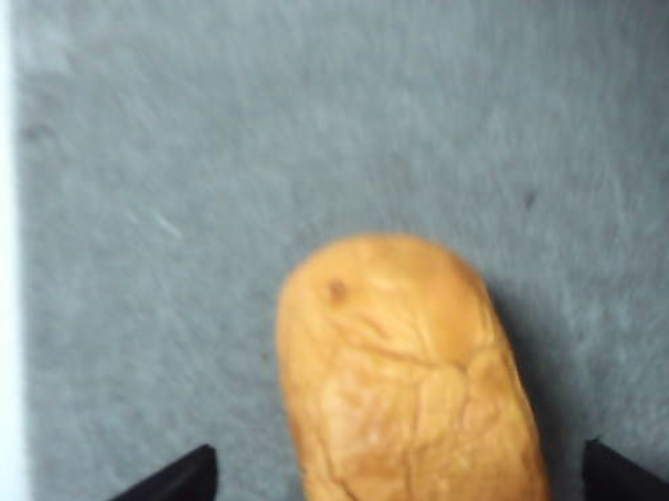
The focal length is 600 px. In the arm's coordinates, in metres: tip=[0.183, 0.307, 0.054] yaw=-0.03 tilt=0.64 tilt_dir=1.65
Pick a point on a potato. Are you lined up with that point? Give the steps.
Potato: pixel (415, 441)
Going straight down, the gripper lands at: (403, 463)
Offset right in the image ≈ 0.003 m
Offset up in the image ≈ 0.003 m
Image right, in the arm's axes = (cos(yaw), sin(yaw)) = (cos(-0.03), sin(-0.03)) = (1.000, -0.030)
Image up, in the arm's axes = (-sin(yaw), cos(yaw)) = (0.030, 1.000)
Move = offset right × image right + offset up × image up = 0.003 × (1.000, -0.030) + 0.003 × (0.030, 1.000) = (0.003, 0.003) m
Target = tip + move = (0.183, 0.307) + (0.003, 0.003) = (0.186, 0.310) m
Distance to move = √(0.003² + 0.003²) = 0.004 m
Lined up (within 0.02 m)? 0.004 < 0.02, so yes
